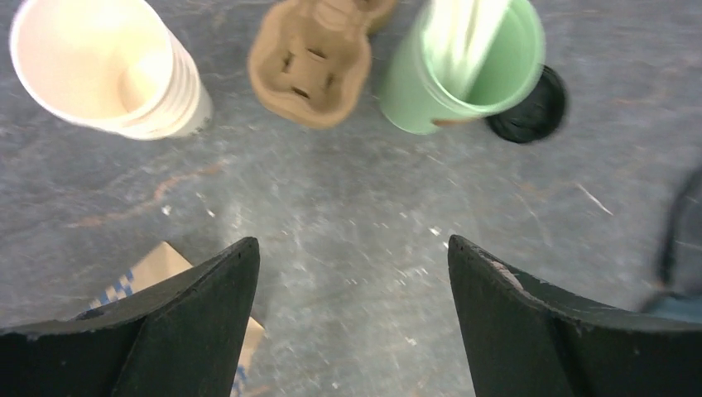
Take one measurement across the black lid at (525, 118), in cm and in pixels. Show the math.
Physical size ≈ 9.2 cm
Endpoints: (504, 139), (564, 84)
Size in pixels = √((564 − 504)² + (139 − 84)²) = 81 px
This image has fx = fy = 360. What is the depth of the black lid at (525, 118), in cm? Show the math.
Depth = focal length × physical size ÷ size in pixels = 360 × 9.2 ÷ 81 = 40.9 cm
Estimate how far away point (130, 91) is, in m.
0.285
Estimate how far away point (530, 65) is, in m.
0.296
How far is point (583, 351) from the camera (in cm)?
6.1
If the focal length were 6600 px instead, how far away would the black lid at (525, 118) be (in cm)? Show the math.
Depth = focal length × physical size ÷ size in pixels = 6600 × 9.2 ÷ 81 = 749.6 cm
